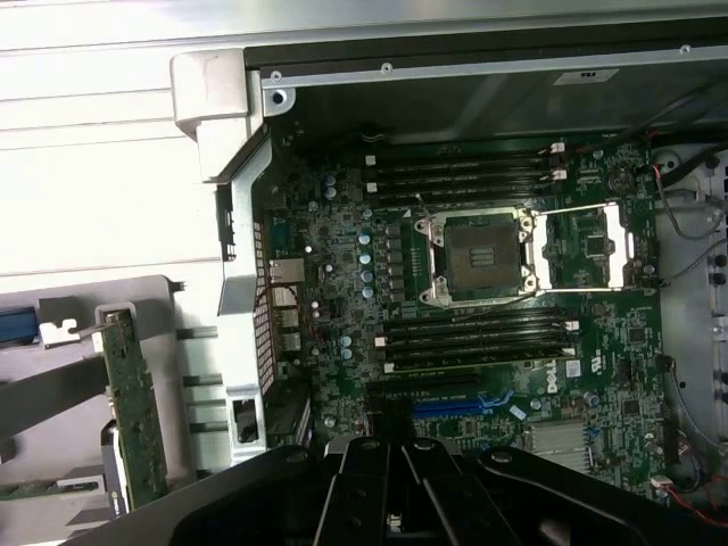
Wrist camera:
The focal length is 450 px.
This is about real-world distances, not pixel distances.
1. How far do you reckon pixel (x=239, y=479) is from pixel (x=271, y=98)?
~16.6 centimeters
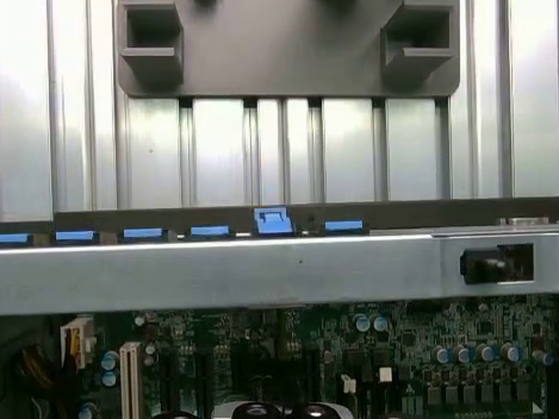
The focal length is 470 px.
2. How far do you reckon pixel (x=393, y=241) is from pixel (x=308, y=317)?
~15.6 centimeters
